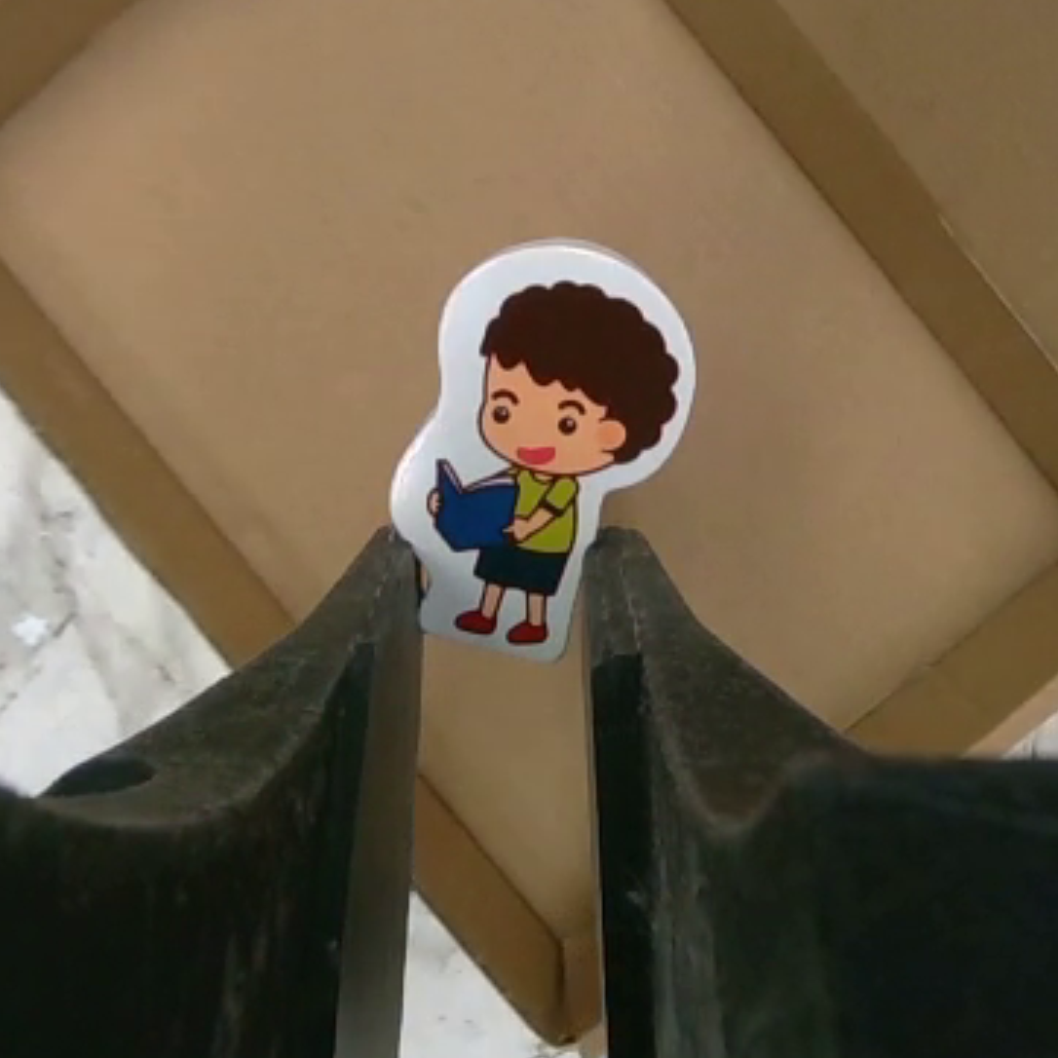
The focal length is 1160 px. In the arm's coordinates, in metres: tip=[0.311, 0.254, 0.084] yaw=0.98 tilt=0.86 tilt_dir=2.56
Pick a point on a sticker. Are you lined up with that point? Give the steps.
Sticker: pixel (565, 349)
Spot straight below the gripper: (508, 546)
Gap right in the image ≈ 0.006 m
Gap up in the image ≈ 0.025 m
Image right, in the arm's axes = (cos(yaw), sin(yaw)) = (cos(0.98), sin(0.98)) = (0.557, 0.830)
Image up, in the arm's axes = (-sin(yaw), cos(yaw)) = (-0.830, 0.557)
Move = gap right × image right + gap up × image up = 0.006 × (0.557, 0.830) + 0.025 × (-0.830, 0.557) = (-0.017, 0.019) m
Target = tip + move = (0.311, 0.254) + (-0.017, 0.019) = (0.294, 0.273) m
Distance to move = √((-0.017)² + 0.019²) = 0.025 m
Lined up (within 0.02 m)? 0.025 ≥ 0.02, so no
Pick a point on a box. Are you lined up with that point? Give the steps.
Box: pixel (857, 13)
Spot straight below the gripper: (508, 546)
Gap right in the image ≈ 0.054 m
Gap up in the image ≈ 0.078 m
Image right, in the arm's axes = (cos(yaw), sin(yaw)) = (cos(0.98), sin(0.98)) = (0.557, 0.830)
Image up, in the arm's axes = (-sin(yaw), cos(yaw)) = (-0.830, 0.557)
Move = gap right × image right + gap up × image up = 0.054 × (0.557, 0.830) + 0.078 × (-0.830, 0.557) = (-0.035, 0.088) m
Target = tip + move = (0.311, 0.254) + (-0.035, 0.088) = (0.276, 0.342) m
Distance to move = √((-0.035)² + 0.088²) = 0.095 m
Lined up (within 0.02 m)? 0.095 ≥ 0.02, so no
